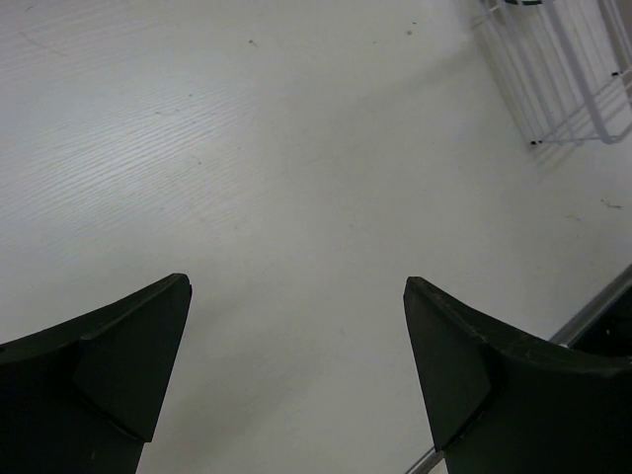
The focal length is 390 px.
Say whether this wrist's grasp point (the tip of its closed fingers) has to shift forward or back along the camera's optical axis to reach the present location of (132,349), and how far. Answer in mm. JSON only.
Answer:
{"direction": "back", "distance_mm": 45}

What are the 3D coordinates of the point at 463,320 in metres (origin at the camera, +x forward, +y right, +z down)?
(0.097, 0.039, 0.020)

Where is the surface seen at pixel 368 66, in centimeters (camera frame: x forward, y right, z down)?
(45.7, 7.1, -20.6)

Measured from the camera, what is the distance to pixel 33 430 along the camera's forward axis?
2.69 inches

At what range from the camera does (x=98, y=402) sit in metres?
0.09

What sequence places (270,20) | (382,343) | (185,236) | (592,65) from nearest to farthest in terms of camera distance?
(185,236) < (270,20) < (382,343) < (592,65)

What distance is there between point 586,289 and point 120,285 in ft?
2.17

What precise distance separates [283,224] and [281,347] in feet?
0.43

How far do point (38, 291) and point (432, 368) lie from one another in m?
0.34

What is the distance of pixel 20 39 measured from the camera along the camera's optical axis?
32.7cm

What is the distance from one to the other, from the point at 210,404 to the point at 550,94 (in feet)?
2.06

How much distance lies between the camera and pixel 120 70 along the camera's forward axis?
0.36 metres

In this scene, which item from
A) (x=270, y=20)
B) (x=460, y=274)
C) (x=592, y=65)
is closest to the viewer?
(x=270, y=20)

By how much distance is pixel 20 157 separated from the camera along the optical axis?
32.6 centimetres

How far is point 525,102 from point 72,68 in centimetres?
57.0

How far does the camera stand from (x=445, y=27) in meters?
0.50

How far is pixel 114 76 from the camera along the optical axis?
0.35 metres

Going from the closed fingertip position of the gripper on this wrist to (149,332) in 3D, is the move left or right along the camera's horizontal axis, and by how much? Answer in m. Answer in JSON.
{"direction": "left", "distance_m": 0.042}

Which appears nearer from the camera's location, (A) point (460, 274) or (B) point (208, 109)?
(B) point (208, 109)

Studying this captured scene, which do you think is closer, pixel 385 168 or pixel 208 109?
pixel 208 109

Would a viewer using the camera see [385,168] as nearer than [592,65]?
Yes

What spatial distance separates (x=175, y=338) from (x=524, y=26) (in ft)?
2.14

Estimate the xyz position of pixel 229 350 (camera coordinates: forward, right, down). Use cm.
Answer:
(39.4, -8.0, 11.1)

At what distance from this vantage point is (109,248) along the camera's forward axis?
0.35 meters

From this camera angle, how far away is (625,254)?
2.119ft

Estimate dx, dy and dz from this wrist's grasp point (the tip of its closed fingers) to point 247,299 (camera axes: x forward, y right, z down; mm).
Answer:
(251, -58, 44)

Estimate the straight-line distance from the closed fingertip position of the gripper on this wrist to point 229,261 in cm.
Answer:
25.6
